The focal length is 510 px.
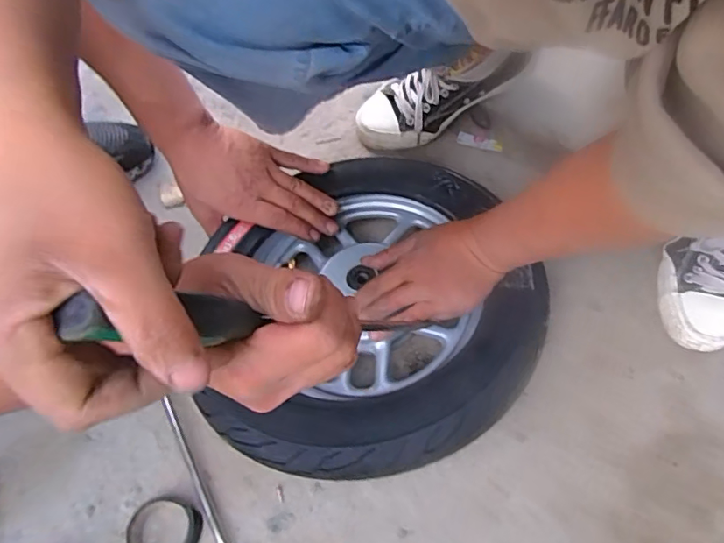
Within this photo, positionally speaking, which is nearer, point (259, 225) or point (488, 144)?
point (259, 225)

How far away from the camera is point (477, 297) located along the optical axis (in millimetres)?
464

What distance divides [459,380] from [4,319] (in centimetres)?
31.9

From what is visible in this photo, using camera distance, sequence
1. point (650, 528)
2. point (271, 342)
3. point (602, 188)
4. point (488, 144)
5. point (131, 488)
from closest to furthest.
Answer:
point (271, 342) < point (602, 188) < point (650, 528) < point (131, 488) < point (488, 144)

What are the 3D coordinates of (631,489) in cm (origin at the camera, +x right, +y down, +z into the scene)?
(25.2, 20.2, 43.9)

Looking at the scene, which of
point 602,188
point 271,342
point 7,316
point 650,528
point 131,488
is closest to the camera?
point 7,316

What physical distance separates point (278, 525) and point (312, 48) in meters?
0.411

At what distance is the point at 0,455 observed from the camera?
1.793 feet

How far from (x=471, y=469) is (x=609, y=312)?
0.740ft

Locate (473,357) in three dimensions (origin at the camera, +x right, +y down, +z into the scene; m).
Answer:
(0.100, 0.076, 0.434)

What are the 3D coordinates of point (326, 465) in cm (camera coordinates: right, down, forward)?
(-2.6, 15.4, 40.2)

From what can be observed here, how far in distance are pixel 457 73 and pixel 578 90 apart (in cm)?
16.8

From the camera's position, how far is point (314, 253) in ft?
1.895

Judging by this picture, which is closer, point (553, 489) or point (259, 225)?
point (553, 489)

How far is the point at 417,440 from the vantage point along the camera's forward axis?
0.395 metres

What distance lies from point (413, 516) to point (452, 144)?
464mm

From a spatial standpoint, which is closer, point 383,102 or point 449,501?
point 449,501

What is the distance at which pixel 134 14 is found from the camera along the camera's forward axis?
33.3 cm

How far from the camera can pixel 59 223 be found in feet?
0.605

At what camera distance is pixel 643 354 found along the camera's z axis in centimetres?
49.8

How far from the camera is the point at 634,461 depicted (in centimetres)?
45.1

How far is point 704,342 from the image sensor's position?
46.6 cm

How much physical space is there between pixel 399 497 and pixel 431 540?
0.155 feet
